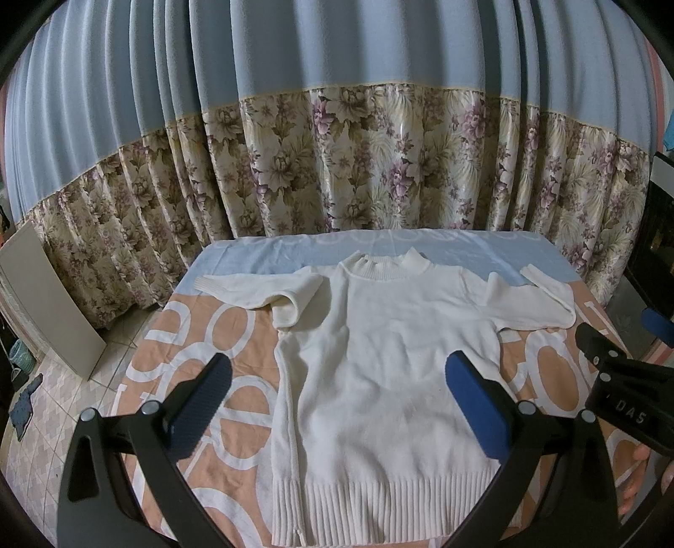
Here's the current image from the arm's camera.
Depth of the cream knit sweater at (x=379, y=380) from the viewer (centimeters)? Round it. Leave out the unit.

34

What's the camera's distance to the point at (x=192, y=437) (centimeters)? Round it. Leave out the unit.

7

Estimate the distance that separates the point at (x=164, y=327) and the cream knit sweater at (x=379, y=380). [centimeters] Round it. Leave out the unit.

43

From where the camera is, is the point at (x=532, y=326) the more distant one compared to the point at (x=431, y=176)? True or false?

false

Which object has the greater depth, the point at (x=332, y=449) or the point at (x=520, y=186)?

point at (x=520, y=186)

